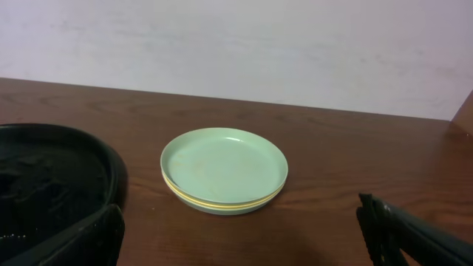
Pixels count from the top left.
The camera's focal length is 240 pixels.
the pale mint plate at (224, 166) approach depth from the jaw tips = 0.244 meters
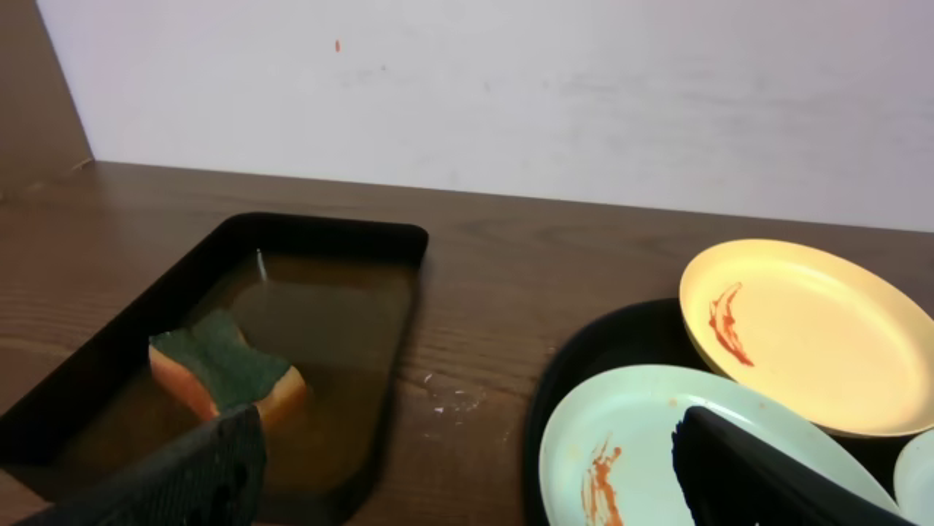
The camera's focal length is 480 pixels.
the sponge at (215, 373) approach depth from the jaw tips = 0.158 meters
